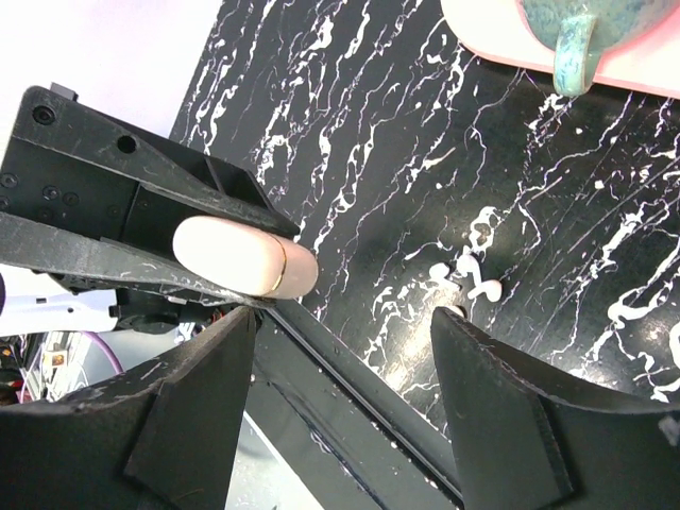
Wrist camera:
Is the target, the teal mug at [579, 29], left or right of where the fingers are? Easy: right.
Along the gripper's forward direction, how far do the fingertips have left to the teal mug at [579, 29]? Approximately 19.2 centimetres.
